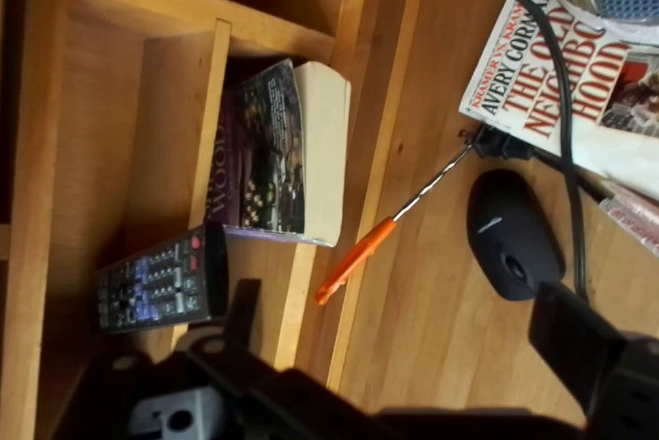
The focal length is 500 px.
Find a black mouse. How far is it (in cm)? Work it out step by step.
Location: (511, 232)
Edge pixels: (472, 252), (546, 217)
Apparent size = √((546 - 472)² + (252 - 217)²) = 82 px
Real size ≈ 6.0 cm
Depth = focal length · real size / apparent size = 500 · 6.0 / 82 = 36.6 cm
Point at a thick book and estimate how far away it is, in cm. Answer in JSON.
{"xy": [284, 153], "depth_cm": 31.9}
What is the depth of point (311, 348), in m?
0.58
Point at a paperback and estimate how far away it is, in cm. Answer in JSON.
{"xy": [604, 92], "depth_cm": 32.8}
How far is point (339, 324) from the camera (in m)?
0.55
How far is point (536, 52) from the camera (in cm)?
36.5
